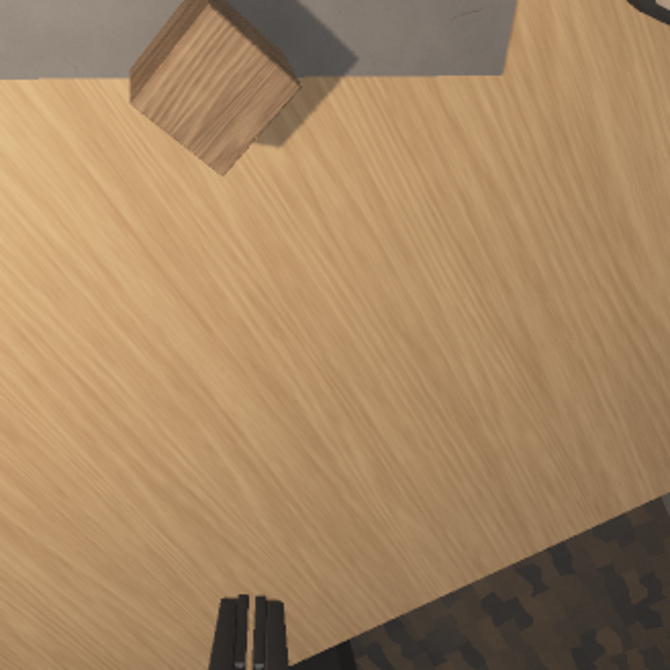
required lateral move for the cube:
Left.
gripper approach distance the cube:
29.8 centimetres.
point (387, 82) lateral displacement from the jaws:
5.9 centimetres to the right.
tool tip to point (13, 27) along axis:
34.0 centimetres.
point (13, 27) sideways correction:
13.2 centimetres to the left.
forward TCP travel left to point (387, 82):
37.2 centimetres.
distance, fingertips to point (458, 144):
39.6 centimetres.
